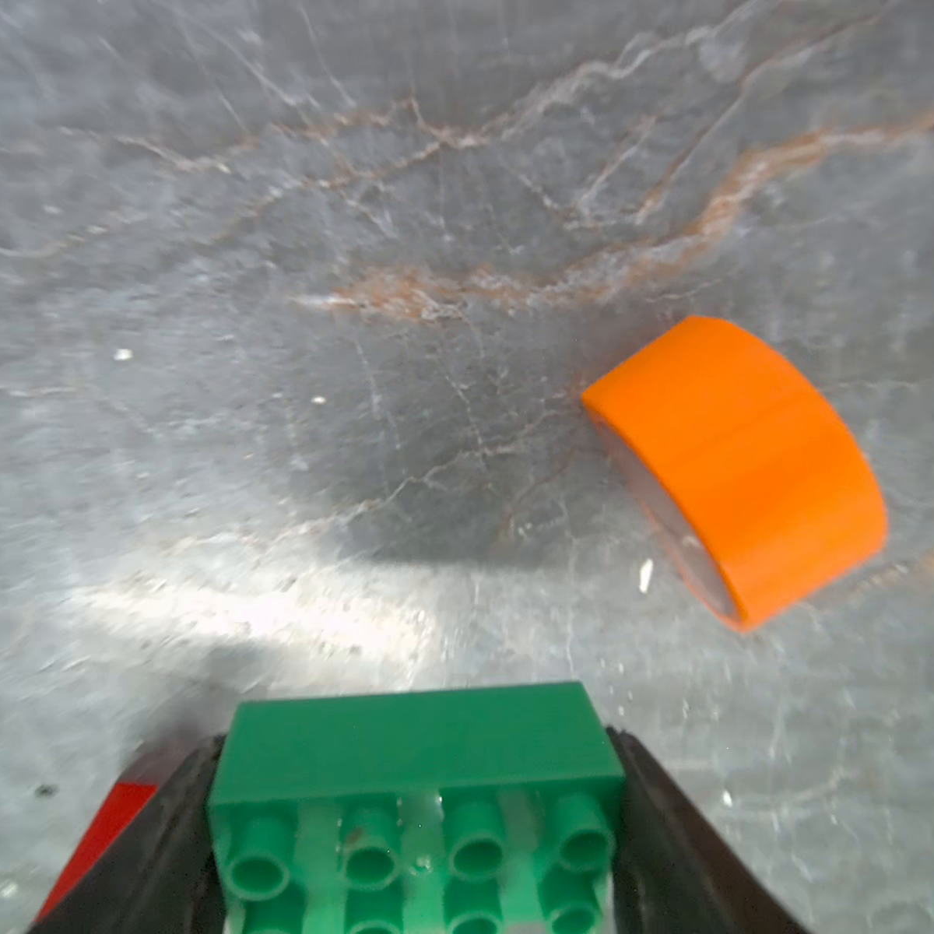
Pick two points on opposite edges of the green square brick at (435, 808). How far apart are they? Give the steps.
Physical size ≈ 6.2 cm
Edge pixels: (209, 808), (619, 808)
Apparent size = 619 - 209 = 410 px
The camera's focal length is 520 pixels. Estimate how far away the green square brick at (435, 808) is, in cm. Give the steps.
Depth = focal length · physical size / apparent size = 520 · 6.2 / 410 = 7.9 cm
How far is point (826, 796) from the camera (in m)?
0.167
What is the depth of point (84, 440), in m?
0.130
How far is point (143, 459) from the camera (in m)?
0.131
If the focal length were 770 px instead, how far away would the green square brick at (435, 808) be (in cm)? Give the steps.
Depth = focal length · physical size / apparent size = 770 · 6.2 / 410 = 11.6 cm
